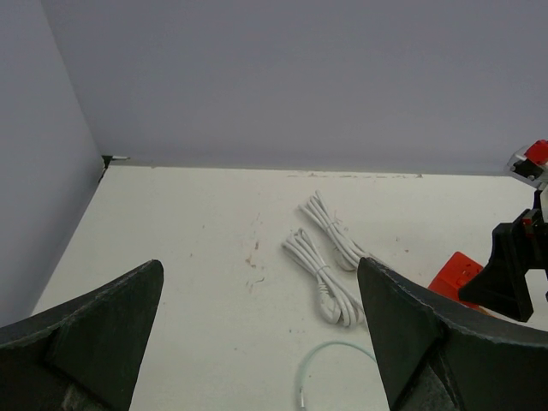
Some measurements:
the spot at pixel 80,173-the spot at pixel 26,128 closer to camera = spot at pixel 26,128
far object the spot at pixel 108,84 vs the spot at pixel 442,293 = spot at pixel 108,84
camera depth of the spot at pixel 347,296 (inches) = 17.9
